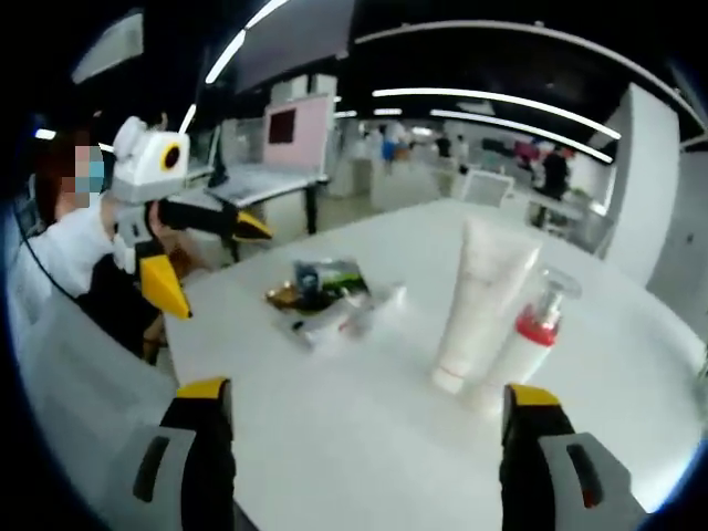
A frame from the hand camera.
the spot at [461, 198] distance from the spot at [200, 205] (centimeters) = 173.8
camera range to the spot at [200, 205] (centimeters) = 20.1
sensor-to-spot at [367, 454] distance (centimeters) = 17.0
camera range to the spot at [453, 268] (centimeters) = 47.0
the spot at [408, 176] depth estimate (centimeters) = 249.8
